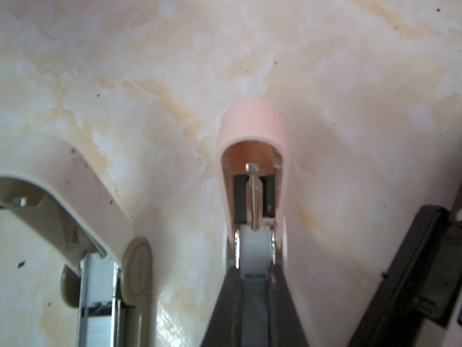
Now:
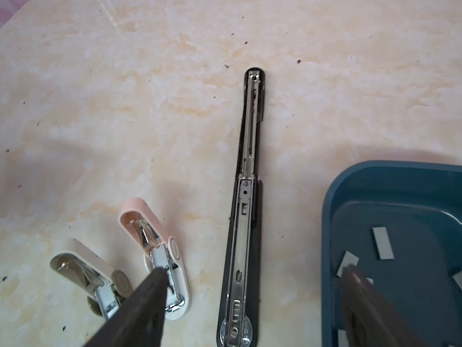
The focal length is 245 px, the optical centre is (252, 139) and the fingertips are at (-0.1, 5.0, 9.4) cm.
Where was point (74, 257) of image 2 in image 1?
[50, 196]
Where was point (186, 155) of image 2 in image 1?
[342, 91]
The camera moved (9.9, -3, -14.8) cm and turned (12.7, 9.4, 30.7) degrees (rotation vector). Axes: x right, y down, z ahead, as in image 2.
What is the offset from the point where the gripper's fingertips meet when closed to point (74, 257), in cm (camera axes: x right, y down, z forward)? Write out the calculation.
Match in image 1: (50, 196)
Lens distortion: small
Without the rotation = (50, 196) rotated by (-12.7, -9.4, -30.7) degrees = (32, 416)
Parallax in y = 416 - 257 = 159 px
Pixels from centre = 416 - 139 = 277 px
Depth = (focal length * move down - pixels from centre * move ahead) / parallax = (245 * (-3) - 277 * (-14.8)) / 159 = (-735 - (-4099.6)) / 159 = 3364.6 / 159 = 21.2 cm
Right of the camera ~ -15.4 cm
Down from the camera ~ 9.5 cm
Offset = (right, down, depth) - fingertips = (-15.4, 9.5, 21.2) - (-0.1, 5.0, 9.4) = (-15.3, 4.5, 11.8) cm
Between the fingers? no
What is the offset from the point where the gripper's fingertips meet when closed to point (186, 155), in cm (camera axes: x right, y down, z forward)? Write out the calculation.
Match in image 1: (342, 91)
Lens distortion: small
Without the rotation = (342, 91) rotated by (-12.7, -9.4, -30.7) degrees = (278, 118)
Parallax in x = 278 - 186 = 92 px
Pixels from centre = 278 - 252 = 26 px
Depth = (focal length * move right - pixels from centre * move ahead) / parallax = (245 * 9.9 - 26 * (-14.8)) / 92 = (2425.5 - (-384.8)) / 92 = 2810.3 / 92 = 30.5 cm
Right of the camera = (x - centre x) * depth / focal length = (186 - 252) * 30.5 / 245 = -8.2 cm
Down from the camera = (y - centre y) * depth / focal length = (155 - 139) * 30.5 / 245 = 2.0 cm
Offset = (right, down, depth) - fingertips = (-8.2, 2.0, 30.5) - (-0.1, 5.0, 9.4) = (-8.1, -3.0, 21.1) cm
Between the fingers? no
